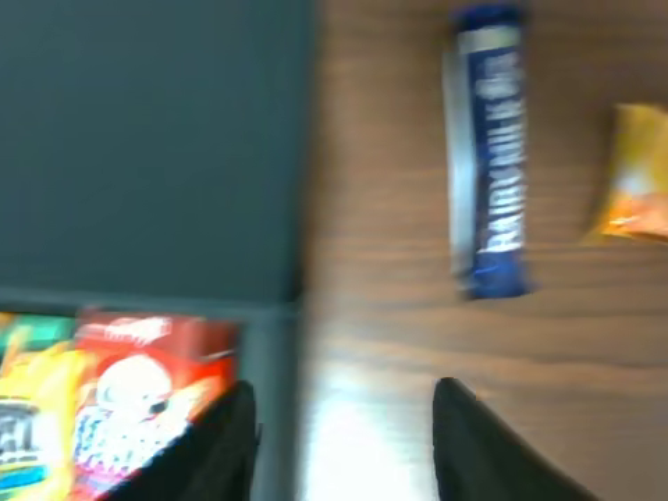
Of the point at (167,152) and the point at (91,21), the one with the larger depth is the point at (91,21).
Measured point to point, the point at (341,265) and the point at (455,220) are 6.8 cm apart.
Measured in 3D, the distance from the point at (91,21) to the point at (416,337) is 24.7 cm.
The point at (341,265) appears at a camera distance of 25.4 cm.
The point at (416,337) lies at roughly 25.4 cm from the camera.
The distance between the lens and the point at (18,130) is 21.5 cm.
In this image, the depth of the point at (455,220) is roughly 24.7 cm.
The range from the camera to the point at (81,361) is 23.2 cm.
